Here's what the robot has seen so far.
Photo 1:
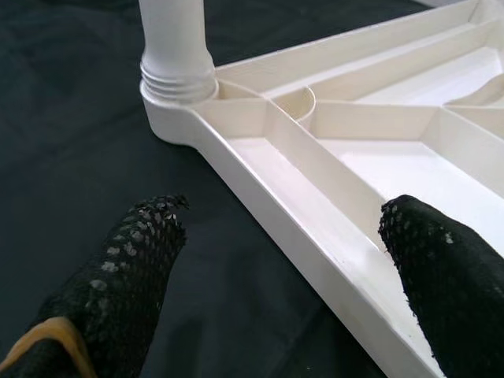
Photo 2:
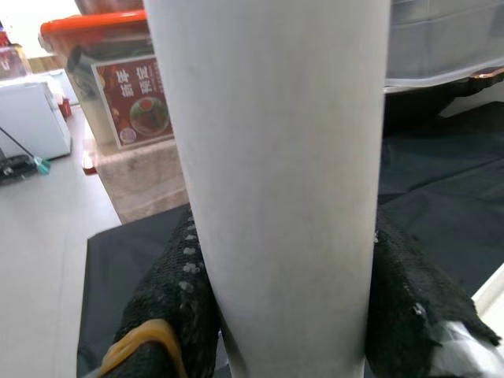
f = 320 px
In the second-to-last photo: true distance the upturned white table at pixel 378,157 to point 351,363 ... 5.2 inches.
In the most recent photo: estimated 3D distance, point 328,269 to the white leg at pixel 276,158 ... 0.8 inches.
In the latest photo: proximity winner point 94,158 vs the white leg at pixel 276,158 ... The white leg at pixel 276,158.
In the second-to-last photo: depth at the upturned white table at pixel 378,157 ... 8.6 inches.
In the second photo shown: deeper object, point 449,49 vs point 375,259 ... Point 449,49.
